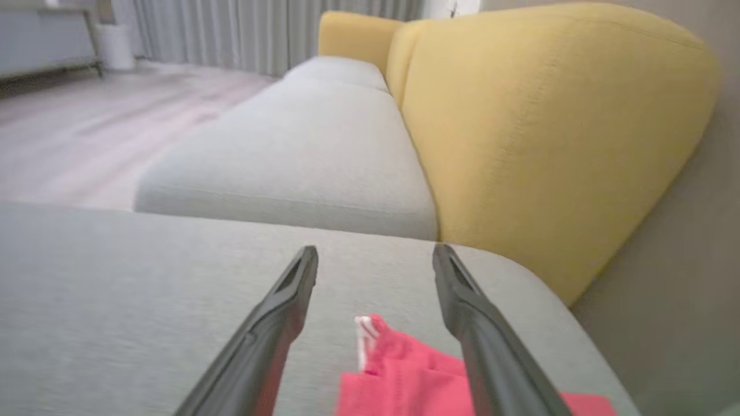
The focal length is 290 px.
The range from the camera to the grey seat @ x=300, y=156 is 55.7 cm.
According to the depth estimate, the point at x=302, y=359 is 21.3 cm from the camera.
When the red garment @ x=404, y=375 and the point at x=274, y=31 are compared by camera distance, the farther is the point at x=274, y=31.
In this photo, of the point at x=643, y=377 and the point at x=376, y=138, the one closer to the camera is the point at x=643, y=377.
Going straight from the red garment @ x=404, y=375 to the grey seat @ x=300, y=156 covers 47.6 cm.
